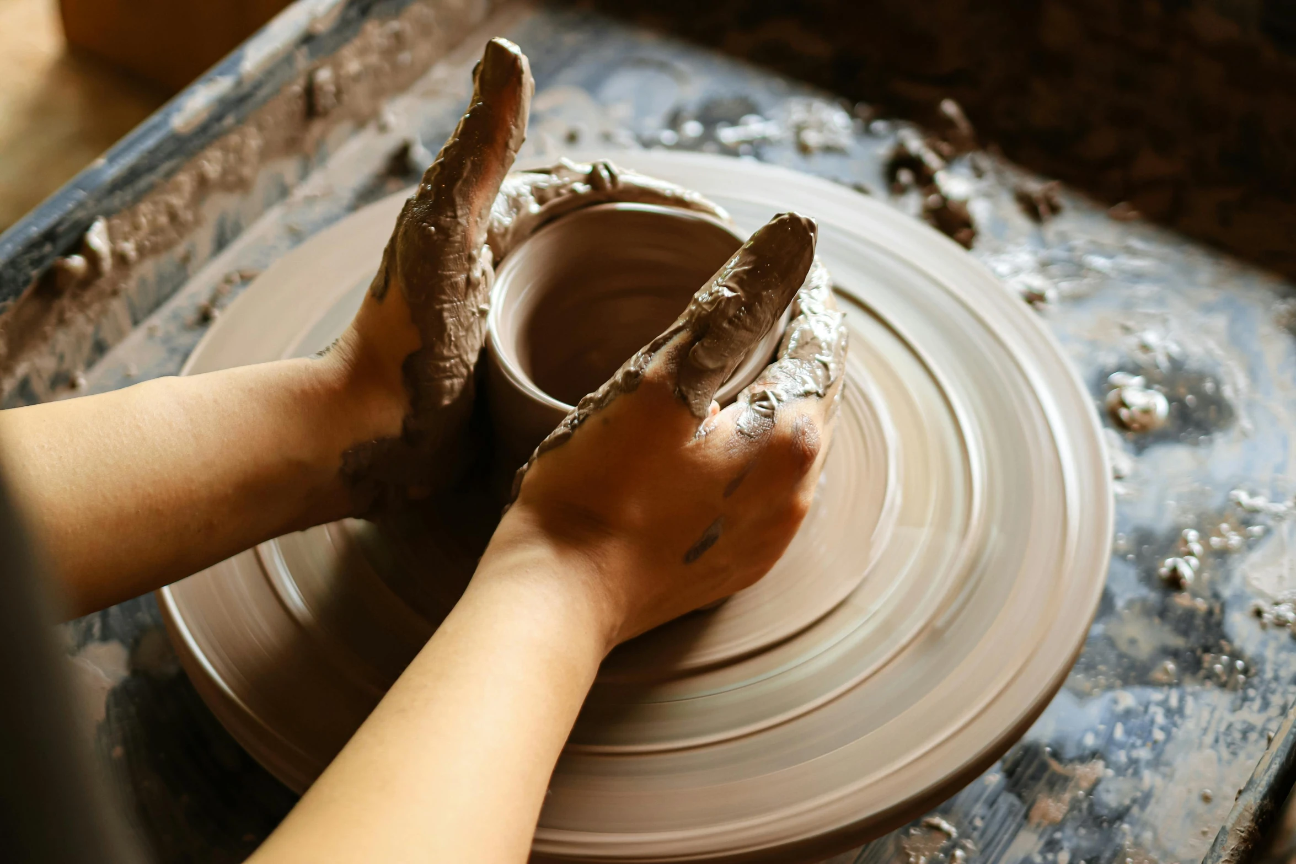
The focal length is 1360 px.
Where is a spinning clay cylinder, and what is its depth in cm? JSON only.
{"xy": [596, 310], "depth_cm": 52.6}
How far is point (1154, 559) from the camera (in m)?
0.552
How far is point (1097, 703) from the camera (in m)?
0.506
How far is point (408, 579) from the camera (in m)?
0.476
